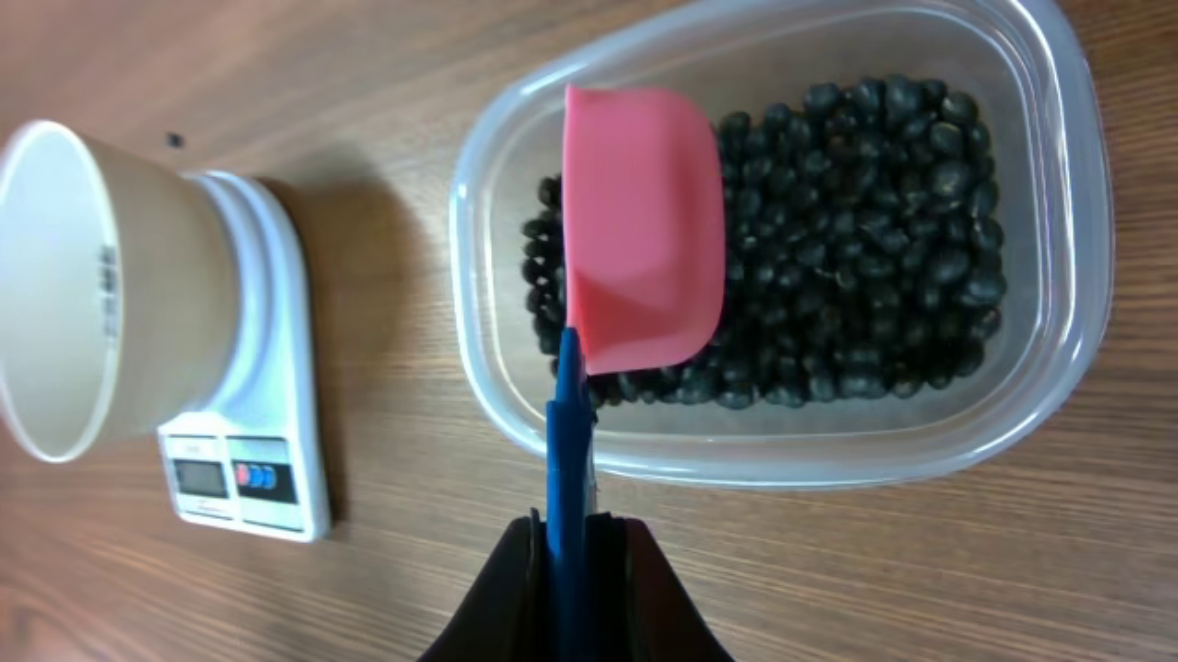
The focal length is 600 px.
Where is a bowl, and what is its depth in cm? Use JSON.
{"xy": [739, 54], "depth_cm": 15.3}
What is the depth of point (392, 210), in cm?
31.0
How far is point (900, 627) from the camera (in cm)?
19.4
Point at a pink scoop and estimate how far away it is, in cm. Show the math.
Position in the image: (645, 195)
Opposite edges: (637, 89), (650, 367)
Size in pixels = √((650 − 637)² + (367 − 89)²) = 278 px
Physical size ≈ 6.3 cm
Distance = focal length × physical size ÷ size in pixels = 600 × 6.3 ÷ 278 = 13.6 cm
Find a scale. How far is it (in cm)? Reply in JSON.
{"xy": [240, 447], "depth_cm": 35.2}
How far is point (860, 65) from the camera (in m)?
0.153
